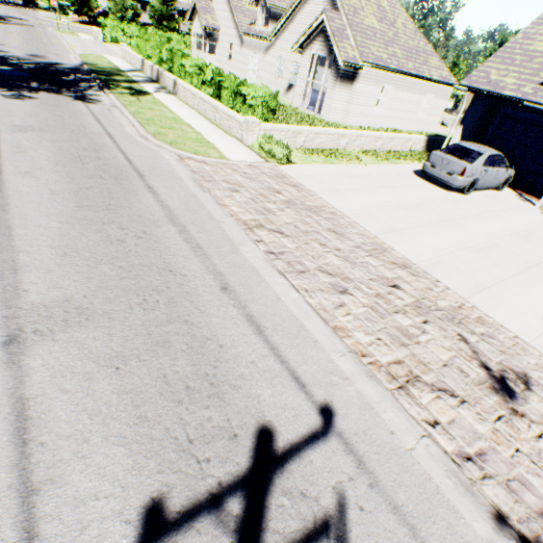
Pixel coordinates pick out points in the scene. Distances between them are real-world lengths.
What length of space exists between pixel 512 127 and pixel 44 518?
20.4 metres

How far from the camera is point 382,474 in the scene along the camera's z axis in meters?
3.10

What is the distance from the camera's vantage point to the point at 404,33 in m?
21.0

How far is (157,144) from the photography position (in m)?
9.96

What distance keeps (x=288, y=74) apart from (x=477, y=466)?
87.8 feet

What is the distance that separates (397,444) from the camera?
3378 mm

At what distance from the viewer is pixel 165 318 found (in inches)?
169

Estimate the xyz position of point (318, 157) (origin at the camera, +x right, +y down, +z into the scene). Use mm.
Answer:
(1902, -4603, 12483)

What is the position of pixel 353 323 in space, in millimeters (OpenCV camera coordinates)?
(1309, 837, 4836)

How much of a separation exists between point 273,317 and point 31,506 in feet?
10.4

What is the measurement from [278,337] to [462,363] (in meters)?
2.80

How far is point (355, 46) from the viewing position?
17826 millimetres

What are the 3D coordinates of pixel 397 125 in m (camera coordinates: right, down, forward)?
(9.27, -10.71, 22.56)

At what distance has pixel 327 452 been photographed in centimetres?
319

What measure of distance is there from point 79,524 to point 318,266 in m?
4.73

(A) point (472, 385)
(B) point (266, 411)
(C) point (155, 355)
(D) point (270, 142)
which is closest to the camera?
(B) point (266, 411)

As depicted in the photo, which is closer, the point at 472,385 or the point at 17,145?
the point at 472,385

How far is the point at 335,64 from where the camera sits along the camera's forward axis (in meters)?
18.5

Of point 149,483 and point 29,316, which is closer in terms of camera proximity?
point 149,483

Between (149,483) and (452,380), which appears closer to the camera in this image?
(149,483)

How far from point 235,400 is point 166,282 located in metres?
2.27

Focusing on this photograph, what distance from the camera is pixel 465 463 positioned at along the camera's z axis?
3326mm

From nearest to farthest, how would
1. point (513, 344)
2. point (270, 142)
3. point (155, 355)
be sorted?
point (155, 355), point (513, 344), point (270, 142)
